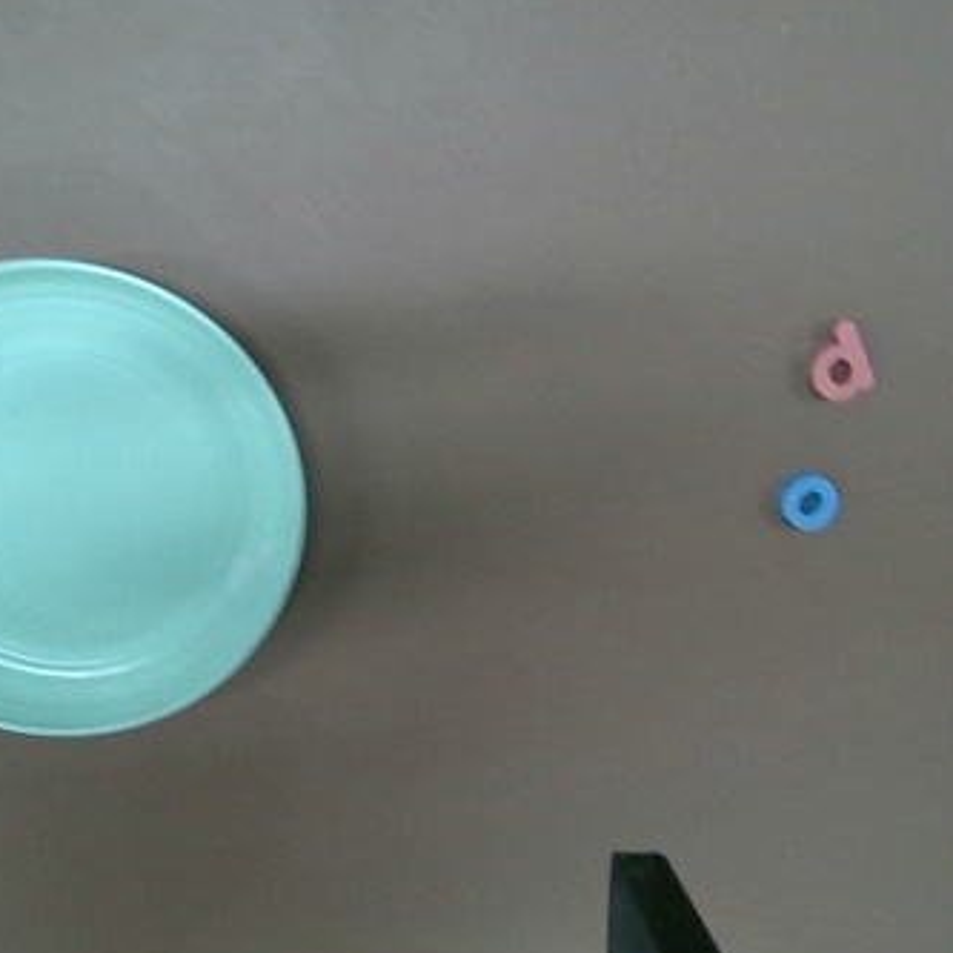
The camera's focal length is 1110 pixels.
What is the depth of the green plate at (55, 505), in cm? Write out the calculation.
True span ≈ 19.7 cm
Opposite edges: (51, 261), (51, 734)
Apparent span = 734 - 261 = 473 px
Depth = focal length × true span / apparent span = 1110 × 19.7 / 473 = 46.2 cm
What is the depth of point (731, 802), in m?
0.525
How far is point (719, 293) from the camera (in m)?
0.468
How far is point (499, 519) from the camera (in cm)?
48.5
